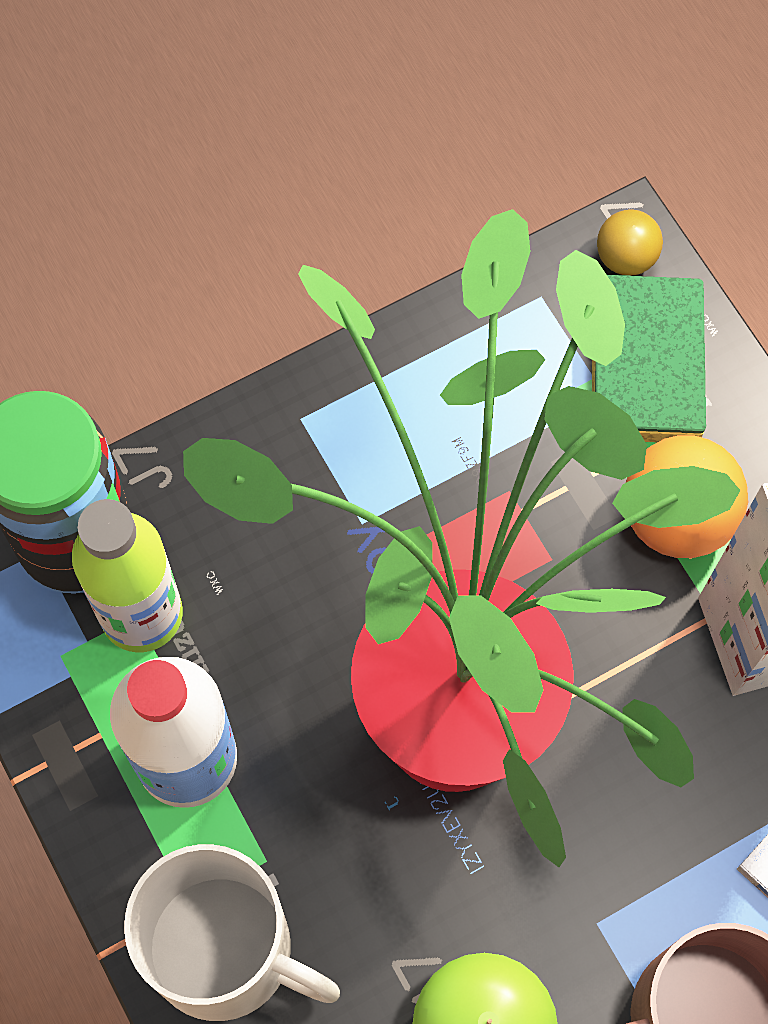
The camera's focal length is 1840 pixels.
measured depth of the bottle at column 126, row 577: 1.012 metres
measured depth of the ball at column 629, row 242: 1.183 metres
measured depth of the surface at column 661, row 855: 1.090 metres
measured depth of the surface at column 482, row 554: 1.153 metres
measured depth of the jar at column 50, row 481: 1.003 metres
